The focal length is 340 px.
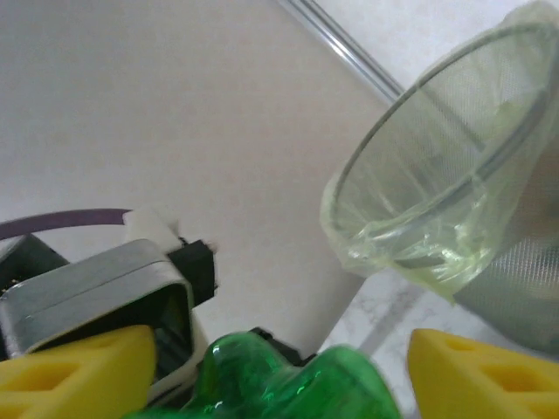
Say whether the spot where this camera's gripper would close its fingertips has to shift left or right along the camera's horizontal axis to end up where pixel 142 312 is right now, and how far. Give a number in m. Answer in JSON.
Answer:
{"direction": "left", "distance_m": 0.038}

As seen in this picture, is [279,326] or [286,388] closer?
[286,388]

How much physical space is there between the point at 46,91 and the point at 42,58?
5.9 centimetres

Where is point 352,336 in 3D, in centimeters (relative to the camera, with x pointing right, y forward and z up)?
(14.8, 69.4, -25.2)

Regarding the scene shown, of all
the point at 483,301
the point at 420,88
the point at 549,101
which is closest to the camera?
the point at 549,101

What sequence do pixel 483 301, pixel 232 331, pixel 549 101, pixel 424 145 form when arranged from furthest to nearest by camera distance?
pixel 232 331, pixel 424 145, pixel 483 301, pixel 549 101

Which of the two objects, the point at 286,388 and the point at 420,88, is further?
the point at 420,88

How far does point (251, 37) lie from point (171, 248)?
754mm

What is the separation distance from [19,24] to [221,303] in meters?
0.647

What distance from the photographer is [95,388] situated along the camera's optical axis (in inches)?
2.58

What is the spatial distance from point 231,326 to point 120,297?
28.35 inches

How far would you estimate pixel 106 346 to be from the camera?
7.7cm

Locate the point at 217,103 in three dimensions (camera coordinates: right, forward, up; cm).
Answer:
(-13.1, 73.0, 23.2)

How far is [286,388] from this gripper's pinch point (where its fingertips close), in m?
0.029

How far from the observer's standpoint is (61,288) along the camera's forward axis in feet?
0.276

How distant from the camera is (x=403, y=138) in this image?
18.53 inches

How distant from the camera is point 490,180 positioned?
0.228 metres

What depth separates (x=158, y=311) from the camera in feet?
0.320

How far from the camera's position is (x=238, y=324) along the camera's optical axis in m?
0.768

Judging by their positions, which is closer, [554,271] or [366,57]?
[554,271]

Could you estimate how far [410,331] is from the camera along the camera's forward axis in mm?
578

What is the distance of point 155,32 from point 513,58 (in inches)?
24.45

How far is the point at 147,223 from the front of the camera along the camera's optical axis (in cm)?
11.0

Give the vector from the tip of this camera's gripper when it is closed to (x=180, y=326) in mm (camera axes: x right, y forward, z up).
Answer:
(-32, 16, -1)

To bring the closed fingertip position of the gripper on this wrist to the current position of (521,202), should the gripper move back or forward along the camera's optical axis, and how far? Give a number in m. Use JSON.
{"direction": "forward", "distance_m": 0.145}

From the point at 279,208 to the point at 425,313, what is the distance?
37.1 cm

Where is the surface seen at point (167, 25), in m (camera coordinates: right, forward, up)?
(-0.226, 0.688, 0.377)
